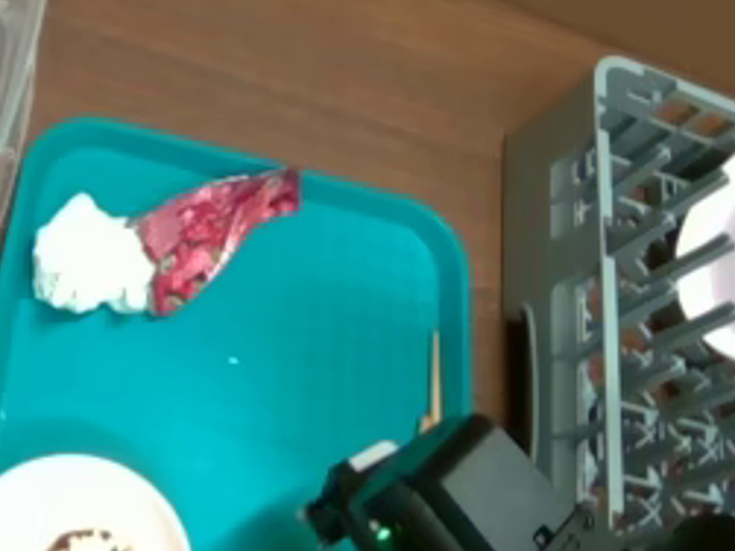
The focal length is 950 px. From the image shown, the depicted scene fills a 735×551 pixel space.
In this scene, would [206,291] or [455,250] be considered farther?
[455,250]

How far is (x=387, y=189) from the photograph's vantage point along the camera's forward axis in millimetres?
679

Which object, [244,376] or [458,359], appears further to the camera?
[458,359]

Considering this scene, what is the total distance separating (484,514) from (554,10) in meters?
0.59

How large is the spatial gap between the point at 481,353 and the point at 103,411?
264 mm

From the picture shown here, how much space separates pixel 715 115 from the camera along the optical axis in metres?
0.74

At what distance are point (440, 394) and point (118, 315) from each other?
0.710 feet

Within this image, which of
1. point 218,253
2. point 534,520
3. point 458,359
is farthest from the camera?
point 458,359

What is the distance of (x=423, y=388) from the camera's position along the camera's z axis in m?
0.63

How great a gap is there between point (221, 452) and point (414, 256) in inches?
7.99

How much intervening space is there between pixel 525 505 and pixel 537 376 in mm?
286

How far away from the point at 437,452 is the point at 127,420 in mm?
245

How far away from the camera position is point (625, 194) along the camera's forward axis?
2.409 ft

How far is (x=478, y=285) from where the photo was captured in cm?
68.2

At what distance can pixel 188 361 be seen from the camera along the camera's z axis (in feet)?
1.84

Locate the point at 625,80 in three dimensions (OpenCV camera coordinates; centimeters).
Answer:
(17.6, -13.4, 68.4)

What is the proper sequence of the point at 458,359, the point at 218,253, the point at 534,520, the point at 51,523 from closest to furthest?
the point at 534,520 < the point at 51,523 < the point at 218,253 < the point at 458,359

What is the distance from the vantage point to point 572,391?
1.926ft

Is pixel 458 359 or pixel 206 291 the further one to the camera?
pixel 458 359

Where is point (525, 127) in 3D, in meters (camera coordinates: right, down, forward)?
(0.115, -0.109, 0.727)

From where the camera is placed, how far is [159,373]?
54.8 centimetres

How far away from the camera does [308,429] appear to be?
57.8 centimetres

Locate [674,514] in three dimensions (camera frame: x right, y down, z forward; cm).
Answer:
(20.6, 16.2, 65.9)
